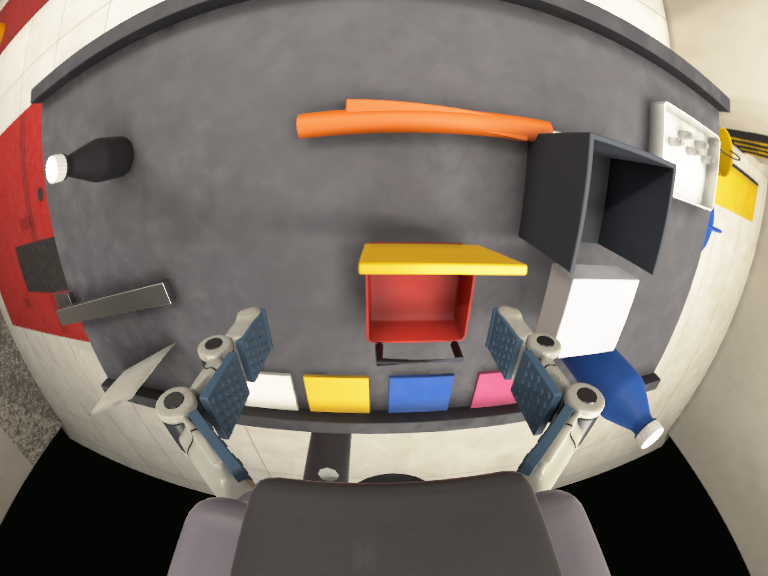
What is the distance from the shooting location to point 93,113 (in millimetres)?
239

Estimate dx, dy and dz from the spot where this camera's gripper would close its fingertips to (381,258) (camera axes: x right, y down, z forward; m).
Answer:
(0.000, -0.040, 0.071)

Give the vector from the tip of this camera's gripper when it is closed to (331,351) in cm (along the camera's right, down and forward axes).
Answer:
(-7.3, 7.2, 27.6)

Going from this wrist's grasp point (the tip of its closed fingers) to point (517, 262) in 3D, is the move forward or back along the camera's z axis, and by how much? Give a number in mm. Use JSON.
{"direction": "forward", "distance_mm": 65}

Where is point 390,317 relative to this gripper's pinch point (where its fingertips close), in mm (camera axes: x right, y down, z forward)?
(11, 20, 251)

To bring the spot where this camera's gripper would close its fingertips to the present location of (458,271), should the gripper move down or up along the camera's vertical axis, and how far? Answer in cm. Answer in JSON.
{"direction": "up", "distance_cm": 3.0}

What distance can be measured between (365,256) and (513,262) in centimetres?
10.9

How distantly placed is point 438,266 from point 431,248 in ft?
0.241

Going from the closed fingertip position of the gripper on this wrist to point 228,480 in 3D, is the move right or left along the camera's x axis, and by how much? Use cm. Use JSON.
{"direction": "left", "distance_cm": 3.8}

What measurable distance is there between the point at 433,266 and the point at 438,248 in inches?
3.00

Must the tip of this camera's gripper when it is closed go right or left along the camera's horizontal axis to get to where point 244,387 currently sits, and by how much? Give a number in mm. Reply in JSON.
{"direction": "left", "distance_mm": 53}

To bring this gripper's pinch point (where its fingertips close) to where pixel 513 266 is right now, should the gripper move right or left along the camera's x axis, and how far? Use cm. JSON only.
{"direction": "right", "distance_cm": 9.3}

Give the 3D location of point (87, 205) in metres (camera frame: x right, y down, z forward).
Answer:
(-0.479, -0.133, 0.299)

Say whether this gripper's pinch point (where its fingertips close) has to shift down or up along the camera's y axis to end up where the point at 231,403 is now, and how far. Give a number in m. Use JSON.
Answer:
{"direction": "down", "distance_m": 0.023}

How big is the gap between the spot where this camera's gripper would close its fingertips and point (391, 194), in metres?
0.224

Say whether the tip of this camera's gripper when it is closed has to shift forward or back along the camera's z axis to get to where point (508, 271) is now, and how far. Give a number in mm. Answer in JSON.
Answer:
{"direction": "forward", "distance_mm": 58}

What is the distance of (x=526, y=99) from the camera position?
10.82 inches

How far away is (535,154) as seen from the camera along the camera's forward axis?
0.284 meters

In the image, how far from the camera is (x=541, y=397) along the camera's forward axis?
8.9cm

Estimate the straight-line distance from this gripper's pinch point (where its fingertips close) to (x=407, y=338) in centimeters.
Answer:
22.2
